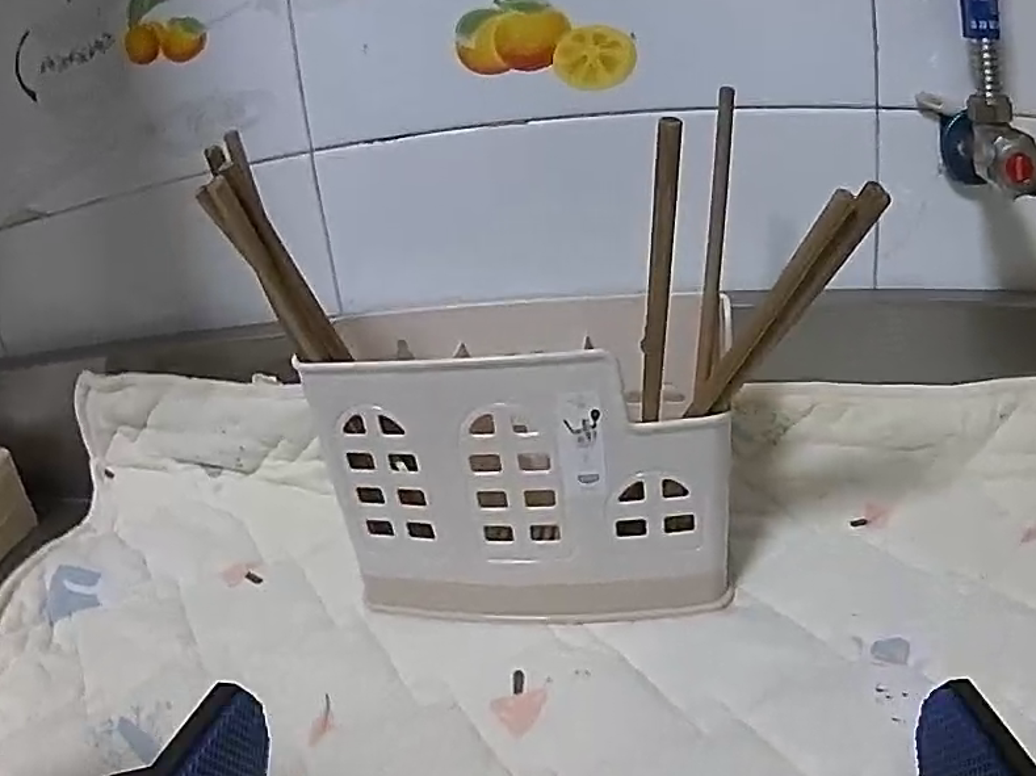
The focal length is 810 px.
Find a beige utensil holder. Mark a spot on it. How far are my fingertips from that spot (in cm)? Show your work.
Where the fingertips would meet: pixel (592, 686), depth ~ 12.9 cm
Beige utensil holder: pixel (496, 479), depth ~ 35.7 cm
Forward = object depth - fingertip depth = 35.7 - 12.9 = 22.8 cm
Right of the fingertips ~ -4.0 cm
Down from the fingertips ~ -2.9 cm
Straight-line distance = sqrt(forward**2 + right**2 + down**2) = sqrt(22.8**2 + (-4.0)**2 + (-2.9)**2) = 23.3 cm
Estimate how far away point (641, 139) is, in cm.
42.2
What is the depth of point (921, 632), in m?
0.358
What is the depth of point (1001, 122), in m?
0.353
